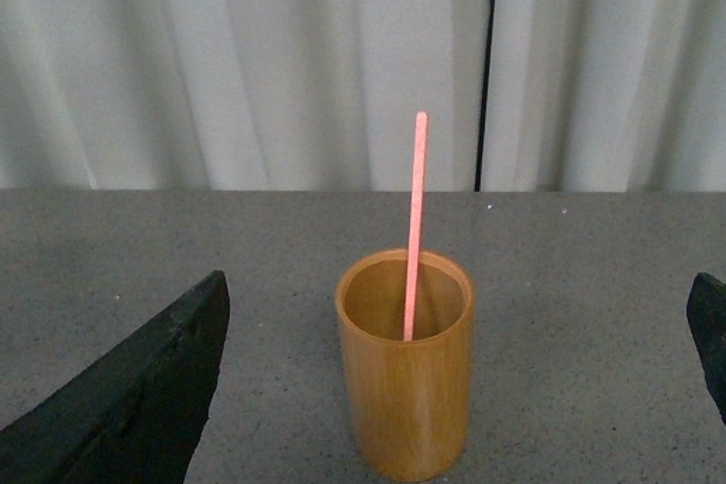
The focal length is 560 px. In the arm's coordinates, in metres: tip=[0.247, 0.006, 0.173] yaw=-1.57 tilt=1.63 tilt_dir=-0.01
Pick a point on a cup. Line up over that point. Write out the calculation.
Cup: pixel (408, 387)
Going straight down, the gripper lands: below the picture
Offset right in the picture ≈ -0.009 m
Offset up in the picture ≈ 0.138 m
Picture right, in the arm's axes = (cos(yaw), sin(yaw)) = (cos(-1.57), sin(-1.57)) = (0.001, -1.000)
Picture up, in the arm's axes = (-sin(yaw), cos(yaw)) = (1.000, 0.001)
Move = offset right × picture right + offset up × picture up = -0.009 × (0.001, -1.000) + 0.138 × (1.000, 0.001) = (0.138, 0.009) m
Target = tip + move = (0.247, 0.006) + (0.138, 0.009) = (0.385, 0.015) m
Distance to move = √(0.138² + 0.009²) = 0.138 m
Lined up before moving (within 0.02 m)? 0.138 ≥ 0.02, so no
